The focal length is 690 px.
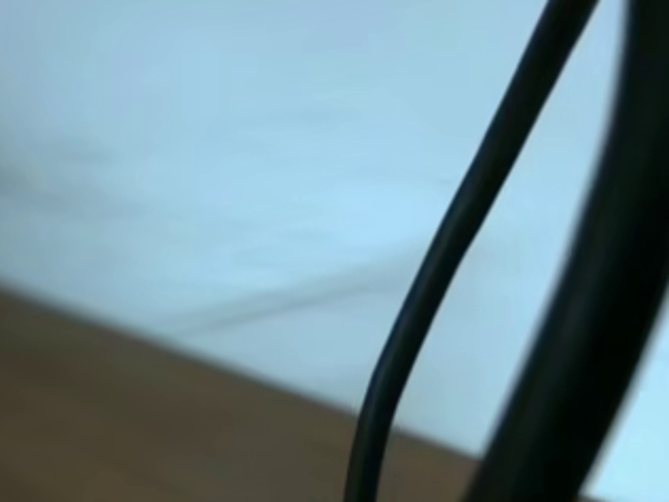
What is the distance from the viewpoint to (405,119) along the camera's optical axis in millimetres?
335

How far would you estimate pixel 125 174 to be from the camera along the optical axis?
0.48 meters

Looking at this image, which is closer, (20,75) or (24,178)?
(20,75)

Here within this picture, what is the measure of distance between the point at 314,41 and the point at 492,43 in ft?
0.29

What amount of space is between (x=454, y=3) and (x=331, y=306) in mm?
209

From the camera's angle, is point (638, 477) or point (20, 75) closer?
point (638, 477)

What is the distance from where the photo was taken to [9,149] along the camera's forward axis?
53.6 cm

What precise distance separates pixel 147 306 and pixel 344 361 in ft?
0.61

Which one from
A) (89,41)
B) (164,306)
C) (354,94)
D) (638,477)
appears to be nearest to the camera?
(354,94)

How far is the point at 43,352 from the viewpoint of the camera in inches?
23.06

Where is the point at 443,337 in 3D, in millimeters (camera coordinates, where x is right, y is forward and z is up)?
(65, 402, -52)

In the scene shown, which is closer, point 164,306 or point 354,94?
point 354,94

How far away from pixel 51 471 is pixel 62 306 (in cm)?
19.4

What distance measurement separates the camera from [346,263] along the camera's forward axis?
0.41 metres

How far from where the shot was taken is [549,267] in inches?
13.31

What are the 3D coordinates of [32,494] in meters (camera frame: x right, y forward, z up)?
(-0.205, 0.463, -0.166)

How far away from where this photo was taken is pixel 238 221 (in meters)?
0.44

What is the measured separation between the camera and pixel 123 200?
1.625 feet

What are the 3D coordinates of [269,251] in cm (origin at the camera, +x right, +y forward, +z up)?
(-4.0, 44.1, -0.1)

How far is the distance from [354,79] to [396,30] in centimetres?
3.5

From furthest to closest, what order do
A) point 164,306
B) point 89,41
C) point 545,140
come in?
point 164,306, point 89,41, point 545,140

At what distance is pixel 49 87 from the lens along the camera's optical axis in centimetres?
46.7

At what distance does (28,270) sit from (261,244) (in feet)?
0.98
